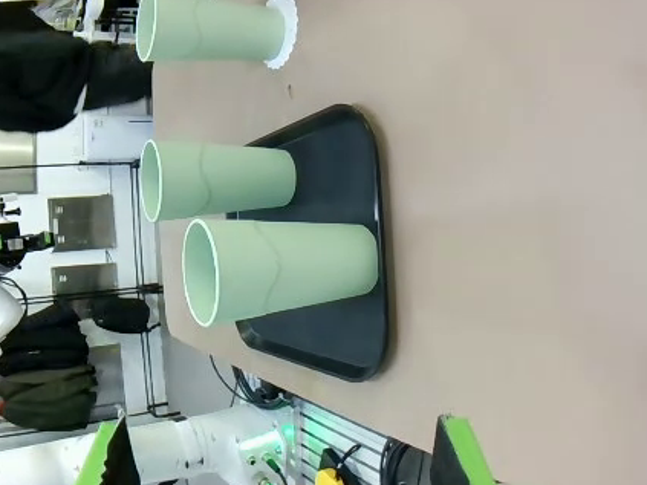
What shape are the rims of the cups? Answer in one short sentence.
The rims of the cups are round.
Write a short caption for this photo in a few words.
Green cups and a black tray on a table
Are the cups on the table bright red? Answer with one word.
No
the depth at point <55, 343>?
About 3501 mm from the camera.
